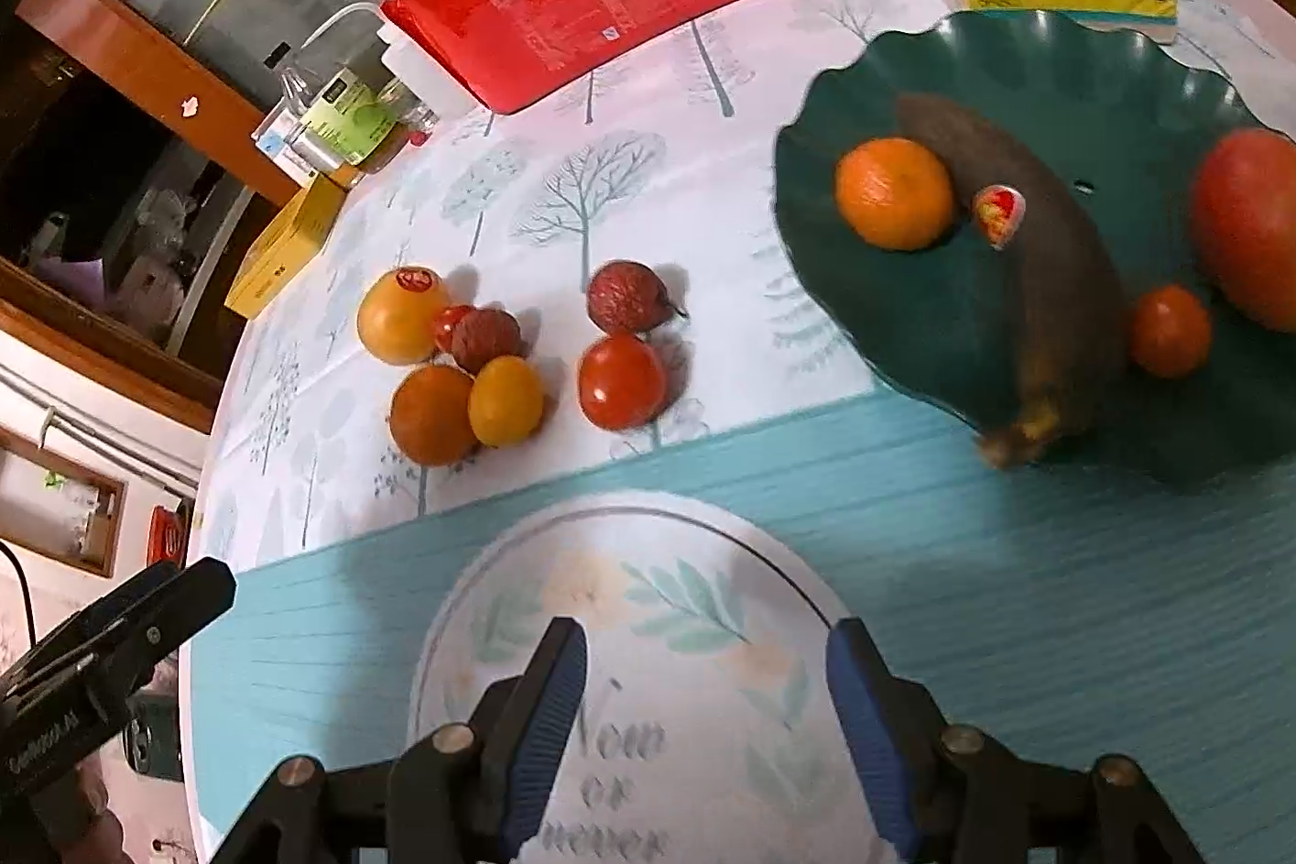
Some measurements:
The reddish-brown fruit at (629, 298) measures 0.03 meters across.
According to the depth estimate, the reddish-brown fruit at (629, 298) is 0.20 meters from the camera.
